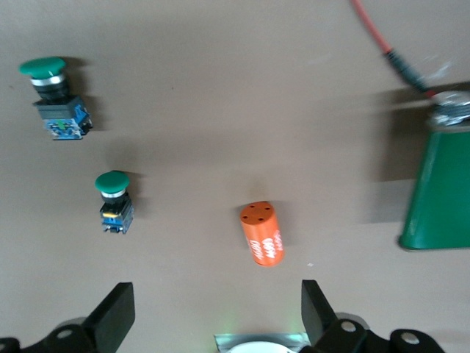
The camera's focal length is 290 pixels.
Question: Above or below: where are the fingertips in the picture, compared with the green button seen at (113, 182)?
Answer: In the picture, the fingertips are below the green button seen at (113, 182).

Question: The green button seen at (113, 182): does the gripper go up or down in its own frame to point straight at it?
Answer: Move up.

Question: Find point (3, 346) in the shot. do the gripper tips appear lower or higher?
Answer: In the shot, the gripper tips appear higher than point (3, 346).

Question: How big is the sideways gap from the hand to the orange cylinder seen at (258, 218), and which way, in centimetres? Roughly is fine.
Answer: About 4 cm right, I think.

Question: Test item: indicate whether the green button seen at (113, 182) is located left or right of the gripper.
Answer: Left, judging by the image.

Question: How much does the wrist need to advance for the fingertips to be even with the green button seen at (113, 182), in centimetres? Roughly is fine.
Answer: About 18 cm along the axis.

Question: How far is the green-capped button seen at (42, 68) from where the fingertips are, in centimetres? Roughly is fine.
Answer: It's 26 cm.

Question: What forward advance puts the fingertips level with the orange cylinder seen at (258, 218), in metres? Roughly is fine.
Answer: 0.19 m along the approach axis.

